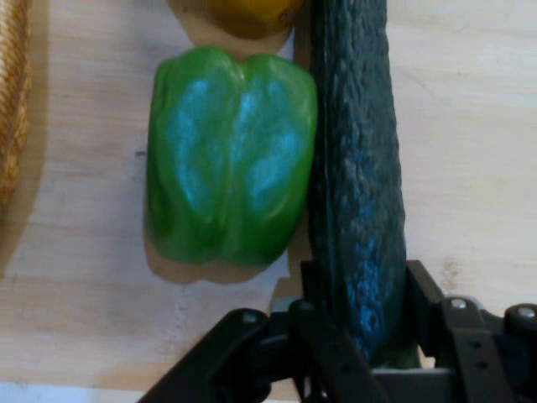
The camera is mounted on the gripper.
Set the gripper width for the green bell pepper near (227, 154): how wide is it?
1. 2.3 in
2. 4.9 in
1
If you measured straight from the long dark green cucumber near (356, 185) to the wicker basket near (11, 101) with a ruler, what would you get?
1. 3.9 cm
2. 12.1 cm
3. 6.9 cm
2
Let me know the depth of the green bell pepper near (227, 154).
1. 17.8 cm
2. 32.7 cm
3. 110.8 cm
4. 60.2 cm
1
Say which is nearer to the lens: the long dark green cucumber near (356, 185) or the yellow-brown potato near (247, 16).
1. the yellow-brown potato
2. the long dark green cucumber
2
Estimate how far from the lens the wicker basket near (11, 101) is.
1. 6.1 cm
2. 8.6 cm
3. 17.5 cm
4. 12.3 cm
3
